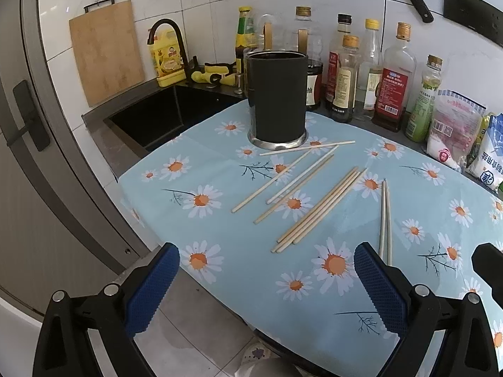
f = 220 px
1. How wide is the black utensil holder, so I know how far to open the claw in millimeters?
About 103 mm across.
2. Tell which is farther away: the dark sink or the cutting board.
The dark sink is further away.
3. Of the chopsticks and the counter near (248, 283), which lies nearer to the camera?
The counter, by the look of it.
